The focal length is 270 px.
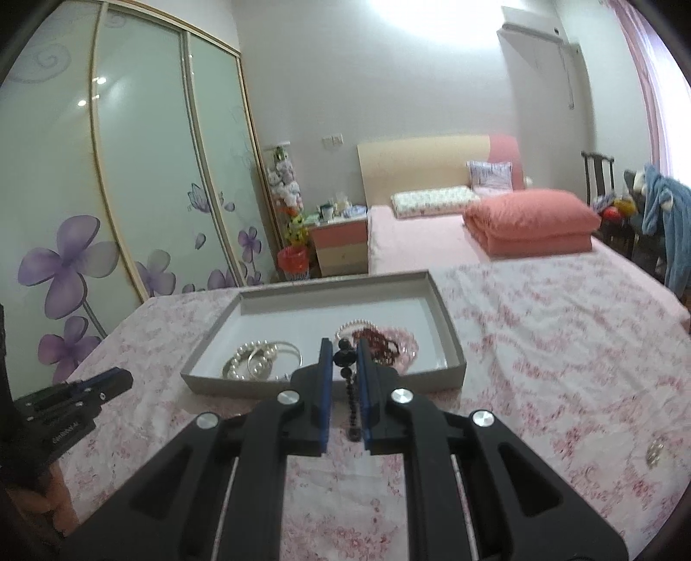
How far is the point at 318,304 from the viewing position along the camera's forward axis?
428 mm

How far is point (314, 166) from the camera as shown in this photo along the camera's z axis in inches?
86.34

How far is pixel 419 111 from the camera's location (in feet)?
6.149

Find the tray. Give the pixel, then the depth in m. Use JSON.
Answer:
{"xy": [451, 340], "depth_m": 0.276}

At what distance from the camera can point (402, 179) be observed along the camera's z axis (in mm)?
2099

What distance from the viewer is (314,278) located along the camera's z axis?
234.1 centimetres

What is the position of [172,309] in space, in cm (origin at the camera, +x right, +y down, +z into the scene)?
(-40.1, 6.5, 52.6)

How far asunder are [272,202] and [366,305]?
7.301ft

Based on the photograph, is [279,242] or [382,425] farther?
[279,242]

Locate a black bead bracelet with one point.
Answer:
(351, 403)

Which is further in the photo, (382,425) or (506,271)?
(506,271)

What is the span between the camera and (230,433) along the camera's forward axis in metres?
0.065

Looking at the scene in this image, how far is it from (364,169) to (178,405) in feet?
7.169

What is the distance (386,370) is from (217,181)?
1838 mm

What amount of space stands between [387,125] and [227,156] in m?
1.332

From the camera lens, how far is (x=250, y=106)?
195.4 cm

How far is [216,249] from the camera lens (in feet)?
5.094

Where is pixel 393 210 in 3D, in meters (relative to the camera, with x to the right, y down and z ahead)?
(0.382, -0.550, 1.988)

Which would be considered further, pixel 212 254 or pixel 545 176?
pixel 545 176
